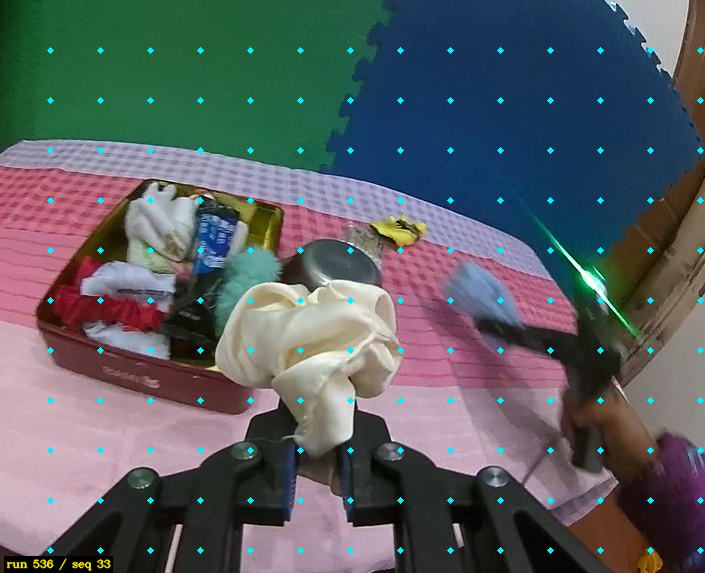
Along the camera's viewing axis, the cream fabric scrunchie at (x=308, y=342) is 9.5 centimetres out.
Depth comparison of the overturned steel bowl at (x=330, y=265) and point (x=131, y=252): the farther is the overturned steel bowl at (x=330, y=265).
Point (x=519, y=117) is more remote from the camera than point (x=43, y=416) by 44.0 centimetres.
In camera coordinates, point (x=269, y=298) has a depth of 10.6 centimetres.
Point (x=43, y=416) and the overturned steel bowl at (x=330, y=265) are 30.6 centimetres apart.
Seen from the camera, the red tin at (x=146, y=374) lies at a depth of 19.9 centimetres.
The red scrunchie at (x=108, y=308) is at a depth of 21.4 centimetres.
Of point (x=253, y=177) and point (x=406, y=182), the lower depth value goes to point (x=253, y=177).
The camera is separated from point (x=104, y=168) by 41.0 centimetres.
